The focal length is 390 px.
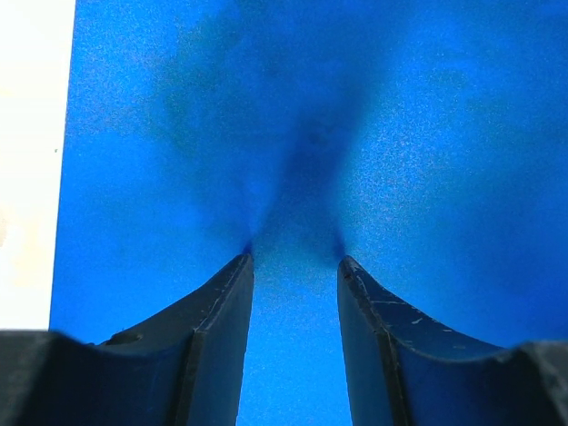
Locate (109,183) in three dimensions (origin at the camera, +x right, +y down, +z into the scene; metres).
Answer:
(-0.060, -0.010, 0.135)

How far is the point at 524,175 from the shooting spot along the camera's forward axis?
141 millimetres

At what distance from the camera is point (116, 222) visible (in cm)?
14.2

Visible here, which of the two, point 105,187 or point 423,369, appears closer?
point 423,369

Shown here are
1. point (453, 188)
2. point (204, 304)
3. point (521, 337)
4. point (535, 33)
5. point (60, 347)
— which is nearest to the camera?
point (60, 347)

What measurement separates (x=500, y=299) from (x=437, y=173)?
0.070 m

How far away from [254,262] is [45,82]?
9.1 centimetres

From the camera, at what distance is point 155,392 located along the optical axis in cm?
5.2

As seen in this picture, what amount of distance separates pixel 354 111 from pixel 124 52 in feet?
0.237

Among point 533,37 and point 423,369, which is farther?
point 533,37

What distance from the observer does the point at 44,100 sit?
12.2cm

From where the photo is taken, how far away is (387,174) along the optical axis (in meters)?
0.138

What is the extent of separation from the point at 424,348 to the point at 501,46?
103mm

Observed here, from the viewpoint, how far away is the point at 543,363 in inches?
1.24

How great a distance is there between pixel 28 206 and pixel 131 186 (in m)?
0.038

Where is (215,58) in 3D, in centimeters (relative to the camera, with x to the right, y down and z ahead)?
(-2.0, -4.7, 11.8)

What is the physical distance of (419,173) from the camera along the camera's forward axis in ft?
0.454

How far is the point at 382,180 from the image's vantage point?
0.456 feet

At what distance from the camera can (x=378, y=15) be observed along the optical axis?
0.115 m

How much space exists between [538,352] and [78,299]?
163mm

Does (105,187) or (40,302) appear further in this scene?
(40,302)

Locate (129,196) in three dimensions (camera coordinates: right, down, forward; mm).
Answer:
(-54, -6, 137)

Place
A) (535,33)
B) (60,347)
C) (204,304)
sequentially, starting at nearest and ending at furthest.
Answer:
1. (60,347)
2. (204,304)
3. (535,33)
